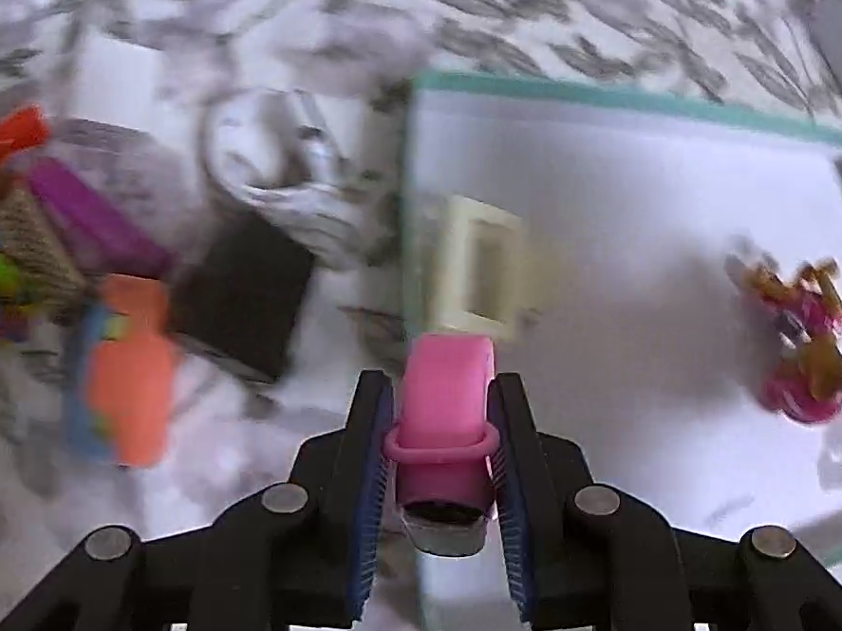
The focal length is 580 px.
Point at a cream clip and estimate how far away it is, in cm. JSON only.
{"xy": [482, 271], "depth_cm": 21.2}
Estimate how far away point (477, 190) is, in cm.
25.1
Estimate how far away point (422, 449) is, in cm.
9.8
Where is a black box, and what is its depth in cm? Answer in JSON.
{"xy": [248, 293], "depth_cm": 18.8}
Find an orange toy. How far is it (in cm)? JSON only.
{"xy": [129, 374], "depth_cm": 18.2}
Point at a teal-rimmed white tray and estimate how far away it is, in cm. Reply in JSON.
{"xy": [623, 108], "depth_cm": 26.3}
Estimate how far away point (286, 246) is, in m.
0.201
